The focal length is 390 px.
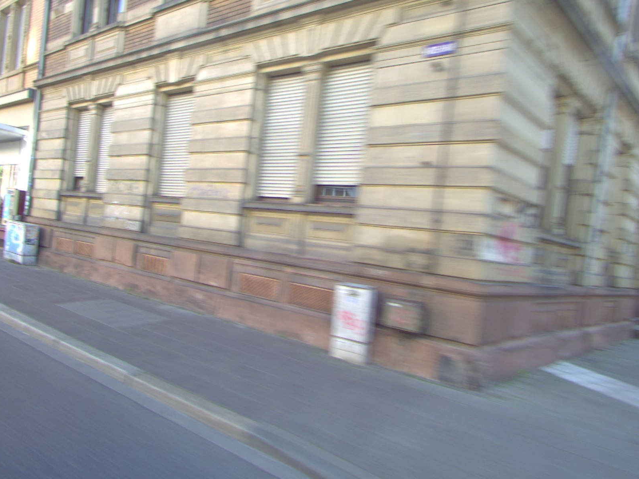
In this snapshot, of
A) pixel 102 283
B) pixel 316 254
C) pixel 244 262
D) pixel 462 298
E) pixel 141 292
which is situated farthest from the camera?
pixel 102 283

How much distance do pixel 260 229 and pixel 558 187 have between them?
476 cm

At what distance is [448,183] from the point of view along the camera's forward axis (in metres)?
4.82

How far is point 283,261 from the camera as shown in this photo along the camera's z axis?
5877mm

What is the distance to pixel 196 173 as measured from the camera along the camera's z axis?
23.5ft

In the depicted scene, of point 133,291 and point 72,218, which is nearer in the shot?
point 133,291

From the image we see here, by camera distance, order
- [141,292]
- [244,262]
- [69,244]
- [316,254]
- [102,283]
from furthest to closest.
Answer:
[69,244] → [102,283] → [141,292] → [244,262] → [316,254]

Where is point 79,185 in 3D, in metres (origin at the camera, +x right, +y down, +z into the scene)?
(-6.35, -1.37, 10.22)

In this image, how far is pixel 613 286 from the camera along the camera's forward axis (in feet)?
29.2

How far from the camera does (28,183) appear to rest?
10.7 m

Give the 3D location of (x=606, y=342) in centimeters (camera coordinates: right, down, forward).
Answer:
(561, 195, 791)

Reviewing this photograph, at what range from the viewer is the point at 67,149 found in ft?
33.0

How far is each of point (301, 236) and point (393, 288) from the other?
68.0 inches

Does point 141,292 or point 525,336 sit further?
point 141,292

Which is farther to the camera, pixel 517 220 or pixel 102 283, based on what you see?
pixel 102 283

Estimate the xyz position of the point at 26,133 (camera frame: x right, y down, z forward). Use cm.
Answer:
(-835, -290, 1098)

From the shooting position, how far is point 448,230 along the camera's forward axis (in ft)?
15.7

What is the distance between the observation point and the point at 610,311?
8651 mm

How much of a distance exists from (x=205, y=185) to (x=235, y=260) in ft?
5.13

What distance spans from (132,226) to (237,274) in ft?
10.4

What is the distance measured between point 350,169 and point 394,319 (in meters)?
2.25

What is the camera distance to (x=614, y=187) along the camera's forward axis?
9.03 metres

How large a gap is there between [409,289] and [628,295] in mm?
7277
